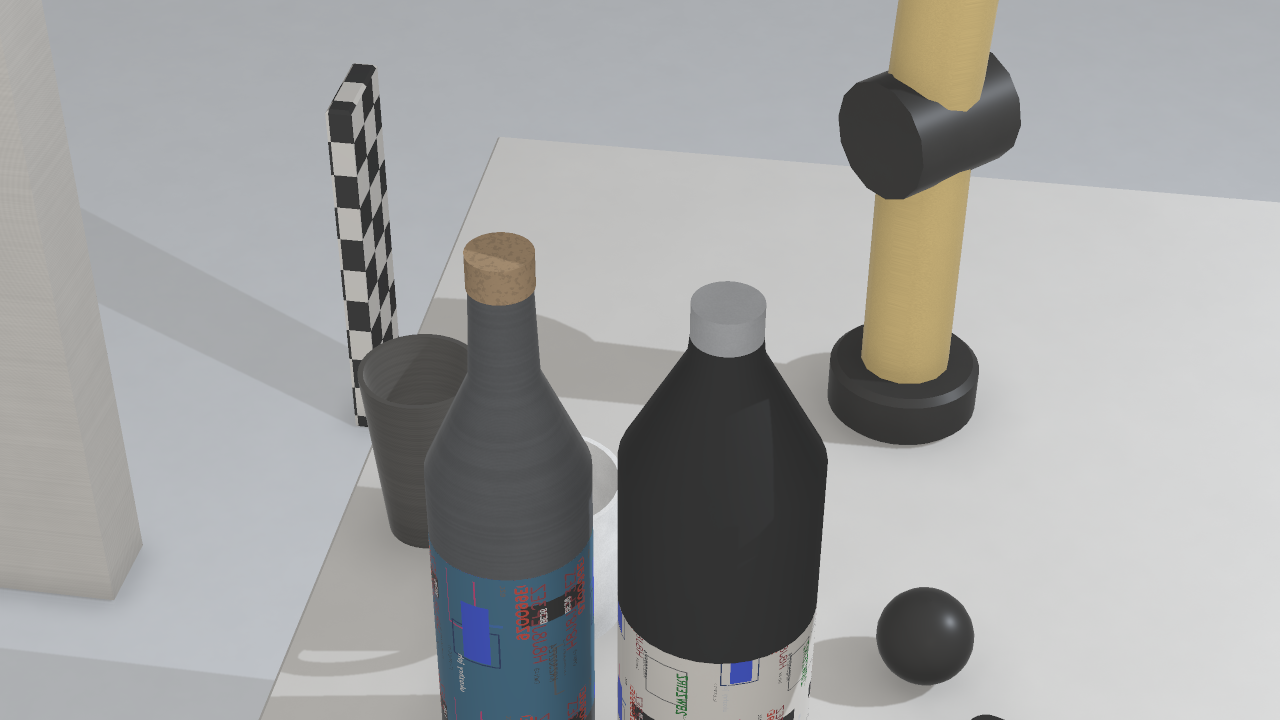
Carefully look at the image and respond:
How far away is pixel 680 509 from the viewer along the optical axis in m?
0.826

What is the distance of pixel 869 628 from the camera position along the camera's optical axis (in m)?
1.108

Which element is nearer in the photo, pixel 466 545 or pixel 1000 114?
pixel 466 545

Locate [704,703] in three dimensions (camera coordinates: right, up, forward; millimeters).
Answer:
(28, -148, 884)

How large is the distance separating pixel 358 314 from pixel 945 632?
5.119 feet

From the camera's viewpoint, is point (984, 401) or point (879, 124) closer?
point (879, 124)

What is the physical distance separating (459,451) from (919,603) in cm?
28.4

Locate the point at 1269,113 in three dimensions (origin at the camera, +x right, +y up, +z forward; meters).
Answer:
(1.004, 0.393, 3.275)

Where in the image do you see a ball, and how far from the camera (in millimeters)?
(925, 636), 1043 millimeters

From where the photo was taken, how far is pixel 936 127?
43.57 inches

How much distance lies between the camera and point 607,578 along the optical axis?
1082 millimetres

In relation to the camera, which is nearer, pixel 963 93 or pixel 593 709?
pixel 593 709

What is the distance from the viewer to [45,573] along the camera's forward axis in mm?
2346

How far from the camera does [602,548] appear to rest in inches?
41.95

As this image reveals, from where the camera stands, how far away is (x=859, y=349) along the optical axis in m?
1.253

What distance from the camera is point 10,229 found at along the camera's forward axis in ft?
6.753

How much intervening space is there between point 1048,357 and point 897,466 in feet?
0.502

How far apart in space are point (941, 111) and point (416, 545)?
1.240ft
